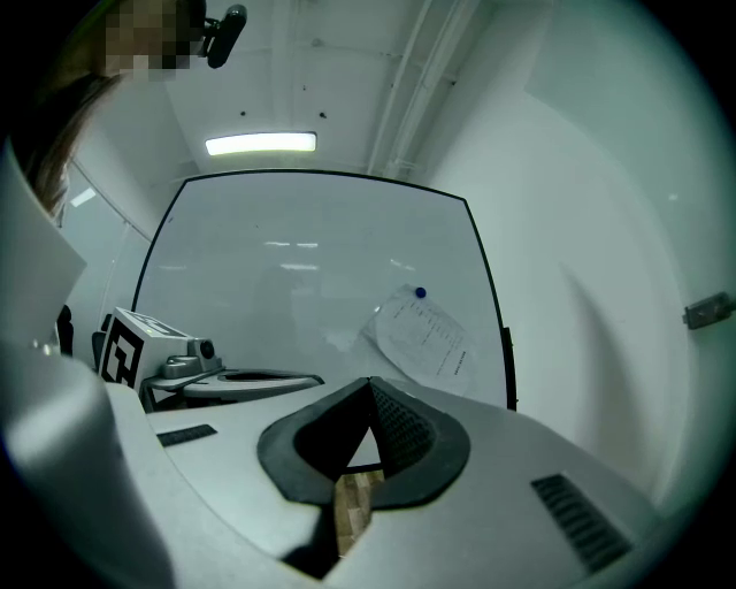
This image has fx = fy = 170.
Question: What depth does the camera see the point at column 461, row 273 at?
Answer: 53.9 cm.

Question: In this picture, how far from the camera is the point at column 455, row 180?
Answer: 134.6 cm.

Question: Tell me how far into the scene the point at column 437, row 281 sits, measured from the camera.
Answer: 50.7 cm.

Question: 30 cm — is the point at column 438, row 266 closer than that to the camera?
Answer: No.

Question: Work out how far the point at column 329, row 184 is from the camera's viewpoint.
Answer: 55.0 cm.

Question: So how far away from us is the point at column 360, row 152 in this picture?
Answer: 205.9 cm.

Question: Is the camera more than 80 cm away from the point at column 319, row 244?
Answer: No.

